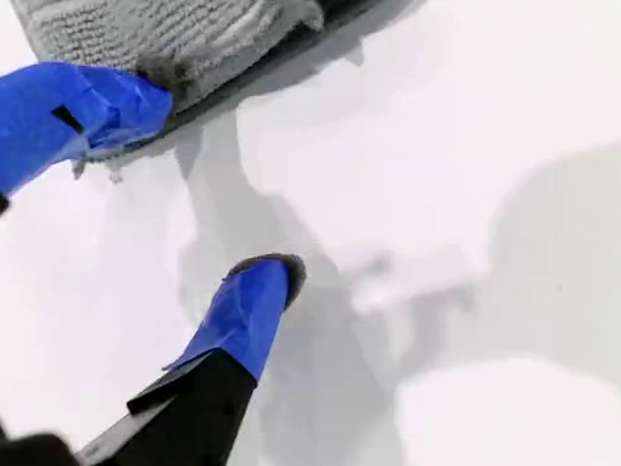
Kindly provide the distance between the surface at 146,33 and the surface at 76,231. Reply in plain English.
From the surface at 146,33 to the surface at 76,231 it is 7.4 centimeters.
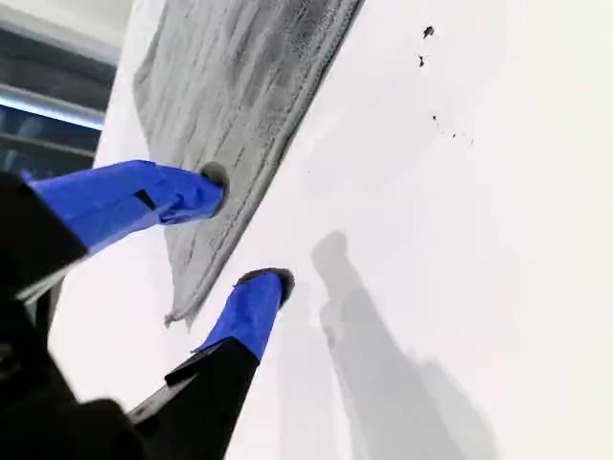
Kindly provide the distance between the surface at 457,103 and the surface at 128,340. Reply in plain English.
From the surface at 457,103 to the surface at 128,340 it is 28.4 centimeters.
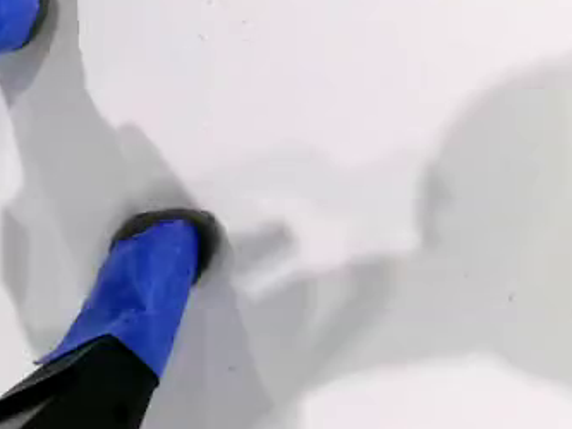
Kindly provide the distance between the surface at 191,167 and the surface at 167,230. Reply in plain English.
From the surface at 191,167 to the surface at 167,230 it is 1.2 centimeters.
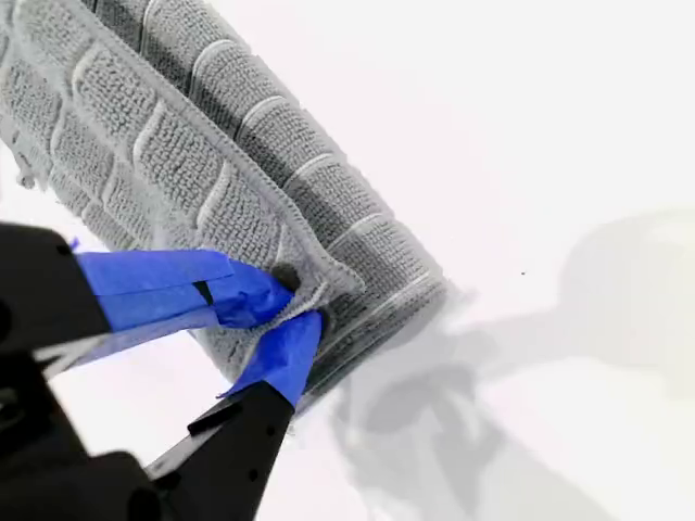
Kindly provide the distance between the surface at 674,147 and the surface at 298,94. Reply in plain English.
From the surface at 674,147 to the surface at 298,94 it is 10.9 centimeters.
